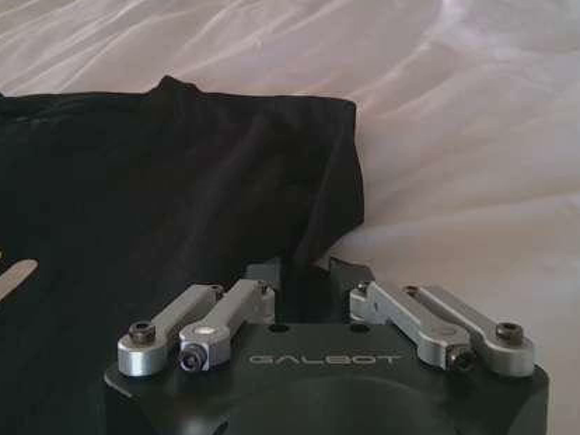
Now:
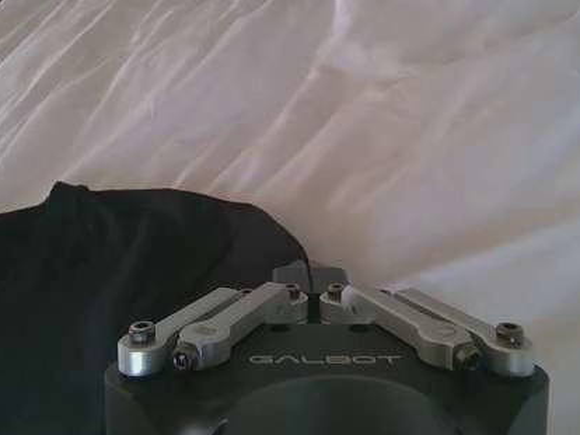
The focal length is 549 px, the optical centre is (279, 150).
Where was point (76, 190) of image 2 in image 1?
[184, 87]
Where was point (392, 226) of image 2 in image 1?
[529, 159]
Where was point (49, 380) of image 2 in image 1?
[165, 221]
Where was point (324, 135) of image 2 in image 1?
[444, 88]
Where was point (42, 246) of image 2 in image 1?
[149, 123]
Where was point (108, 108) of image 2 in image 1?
[207, 40]
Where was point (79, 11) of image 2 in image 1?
out of view
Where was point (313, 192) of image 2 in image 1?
[438, 126]
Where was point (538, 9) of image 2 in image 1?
out of view
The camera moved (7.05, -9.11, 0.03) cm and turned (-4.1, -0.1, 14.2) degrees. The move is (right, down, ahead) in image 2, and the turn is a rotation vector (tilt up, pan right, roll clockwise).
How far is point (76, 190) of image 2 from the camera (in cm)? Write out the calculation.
Same point in image 1: (184, 87)
Lens distortion: small
With the camera's turn undone = (184, 87) rotated by (4.1, 0.1, -14.2) degrees = (167, 73)
Disparity in y = 73 - 190 = -117 px
Pixels from centre = 73 - 150 = -77 px
Depth = (focal length * move down - pixels from centre * move ahead) / disparity = (549 * (-9.11) - (-77) * 0.03) / (-117) = (-5001.39 - (-2.31)) / (-117) = -4999.08 / (-117) = 42.7 cm
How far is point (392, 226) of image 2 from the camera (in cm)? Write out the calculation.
Same point in image 1: (529, 159)
Lens distortion: small
With the camera's turn undone = (529, 159) rotated by (4.1, 0.1, -14.2) degrees = (521, 58)
Disparity in y = 58 - 226 = -168 px
Pixels from centre = 58 - 150 = -92 px
Depth = (focal length * move down - pixels from centre * move ahead) / disparity = (549 * (-9.11) - (-92) * 0.03) / (-168) = (-5001.39 - (-2.76)) / (-168) = -4998.63 / (-168) = 29.8 cm
